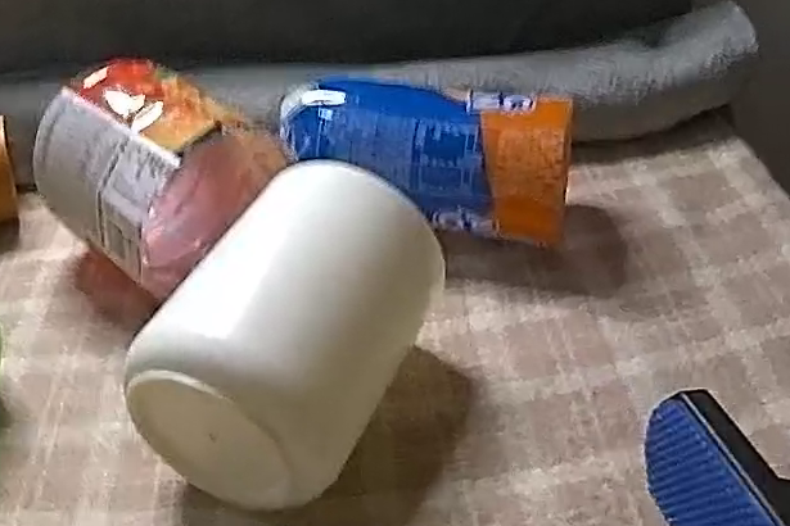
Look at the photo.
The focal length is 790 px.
Query: Is a gripper opening of 20cm wide enough to fit around the white jar at 260,372? Write 1 for yes and 0 for no.
Result: 1
Query: State which way the white jar at 260,372 must move sideways for it to be horizontally centred in the photo.
Result: right
